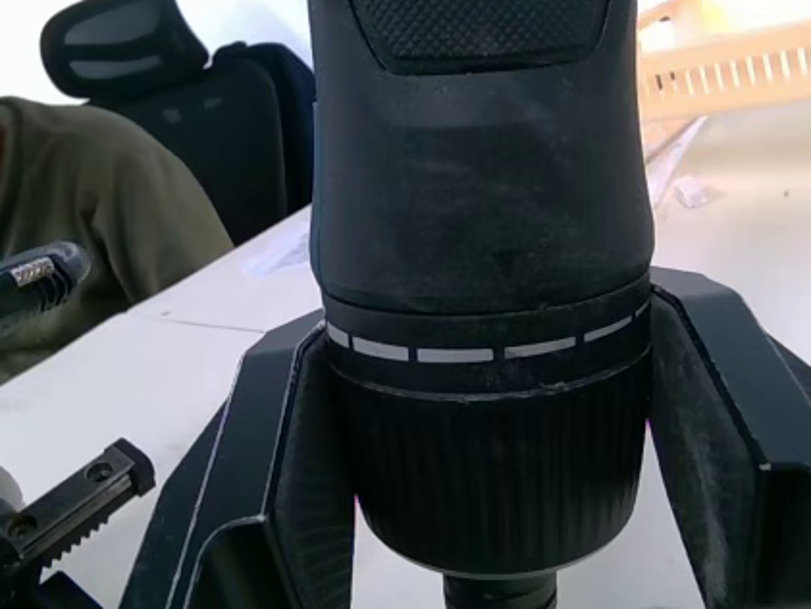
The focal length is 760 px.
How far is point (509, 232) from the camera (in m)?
0.07
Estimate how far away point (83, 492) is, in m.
0.17
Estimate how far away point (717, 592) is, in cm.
6.8
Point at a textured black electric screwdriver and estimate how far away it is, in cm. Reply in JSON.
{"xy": [482, 212], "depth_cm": 7.1}
